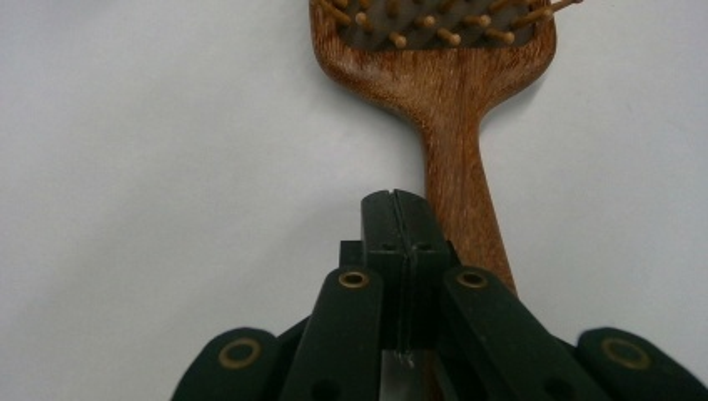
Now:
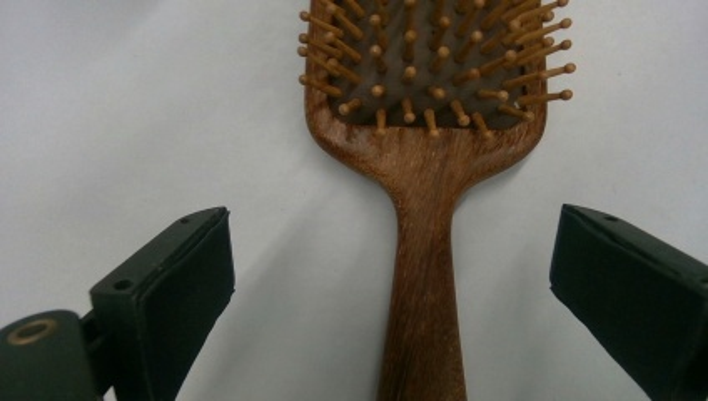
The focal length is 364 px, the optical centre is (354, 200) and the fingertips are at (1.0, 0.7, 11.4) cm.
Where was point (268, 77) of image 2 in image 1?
[268, 31]
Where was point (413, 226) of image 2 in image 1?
[441, 142]
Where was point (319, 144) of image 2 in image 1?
[330, 75]
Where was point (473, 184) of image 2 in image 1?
[494, 104]
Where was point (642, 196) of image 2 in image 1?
[657, 112]
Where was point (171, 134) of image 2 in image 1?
[167, 90]
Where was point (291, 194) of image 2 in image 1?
[303, 138]
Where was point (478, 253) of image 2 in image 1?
[506, 178]
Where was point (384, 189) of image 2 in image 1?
[404, 114]
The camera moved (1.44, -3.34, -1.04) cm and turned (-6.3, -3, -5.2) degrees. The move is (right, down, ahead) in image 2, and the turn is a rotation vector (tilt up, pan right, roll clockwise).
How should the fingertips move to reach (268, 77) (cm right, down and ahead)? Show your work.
Same point in image 1: (268, 31)
Lens distortion: small
Without the rotation = (268, 31) rotated by (6.3, 3, 5.2) degrees = (302, -25)
Disparity in y = -25 − 77 = -102 px
Pixels from centre = -25 − 200 = -225 px
Depth = (focal length × move down − pixels from centre × move ahead) ÷ disparity = (364 × (-3.34) − (-225) × (-1.04)) ÷ (-102) = (-1215.76 − 234) ÷ (-102) = -1449.76 ÷ (-102) = 14.2 cm
Right of the camera = (x − centre x) × depth ÷ focal length = (268 − 354) × 14.2 ÷ 364 = -3.4 cm
Down from the camera = (y − centre y) × depth ÷ focal length = (77 − 200) × 14.2 ÷ 364 = -4.8 cm
Offset = (right, down, depth) − fingertips = (-3.4, -4.8, 14.2) − (1.0, 0.7, 11.4) = (-4.4, -5.5, 2.8) cm
Between the fingers? no
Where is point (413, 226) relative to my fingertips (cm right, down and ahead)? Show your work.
Same point in image 1: (441, 142)
Lens distortion: small
Without the rotation = (441, 142) rotated by (6.3, 3, 5.2) degrees = (471, 108)
Disparity in y = 108 − 226 = -118 px
Pixels from centre = 108 − 200 = -92 px
Depth = (focal length × move down − pixels from centre × move ahead) ÷ disparity = (364 × (-3.34) − (-92) × (-1.04)) ÷ (-118) = (-1215.76 − 95.68) ÷ (-118) = -1311.44 ÷ (-118) = 11.1 cm
Right of the camera = (x − centre x) × depth ÷ focal length = (413 − 354) × 11.1 ÷ 364 = 1.8 cm
Down from the camera = (y − centre y) × depth ÷ focal length = (226 − 200) × 11.1 ÷ 364 = 0.8 cm
Offset = (right, down, depth) − fingertips = (1.8, 0.8, 11.1) − (1.0, 0.7, 11.4) = (0.8, 0.1, -0.3) cm
Between the fingers? yes
